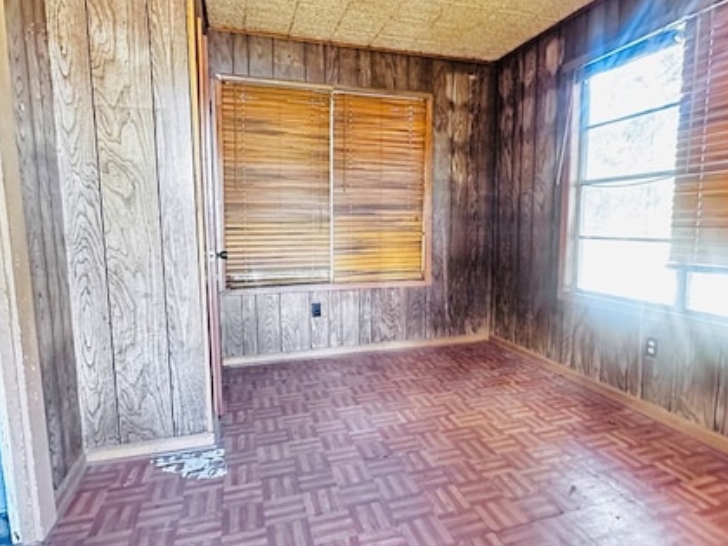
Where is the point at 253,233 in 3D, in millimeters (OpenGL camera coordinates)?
(-928, 346, -3828)

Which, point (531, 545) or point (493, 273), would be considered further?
point (493, 273)

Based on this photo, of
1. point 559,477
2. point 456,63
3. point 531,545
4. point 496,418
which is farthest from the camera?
point 456,63

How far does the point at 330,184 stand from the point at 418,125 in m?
1.01

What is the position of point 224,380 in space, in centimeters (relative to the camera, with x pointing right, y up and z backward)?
(-105, -82, -344)

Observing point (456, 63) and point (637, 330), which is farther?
point (456, 63)

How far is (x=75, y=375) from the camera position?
2213mm

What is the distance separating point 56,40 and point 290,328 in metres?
2.54

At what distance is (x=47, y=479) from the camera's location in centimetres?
183

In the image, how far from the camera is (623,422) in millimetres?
2614

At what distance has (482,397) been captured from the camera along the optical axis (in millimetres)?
3006

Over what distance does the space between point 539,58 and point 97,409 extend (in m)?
3.89

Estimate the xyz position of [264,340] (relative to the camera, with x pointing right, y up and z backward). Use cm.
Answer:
(-85, -58, -389)

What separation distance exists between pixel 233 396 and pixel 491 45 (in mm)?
3484

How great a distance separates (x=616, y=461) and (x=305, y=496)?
155 centimetres

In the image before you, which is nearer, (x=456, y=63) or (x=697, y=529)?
(x=697, y=529)

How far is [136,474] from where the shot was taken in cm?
220

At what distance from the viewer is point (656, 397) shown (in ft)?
8.66

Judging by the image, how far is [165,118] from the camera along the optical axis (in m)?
2.25

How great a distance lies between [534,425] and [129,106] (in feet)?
9.12

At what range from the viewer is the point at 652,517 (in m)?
1.77

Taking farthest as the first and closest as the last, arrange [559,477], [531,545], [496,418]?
[496,418]
[559,477]
[531,545]

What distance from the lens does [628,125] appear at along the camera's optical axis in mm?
2847
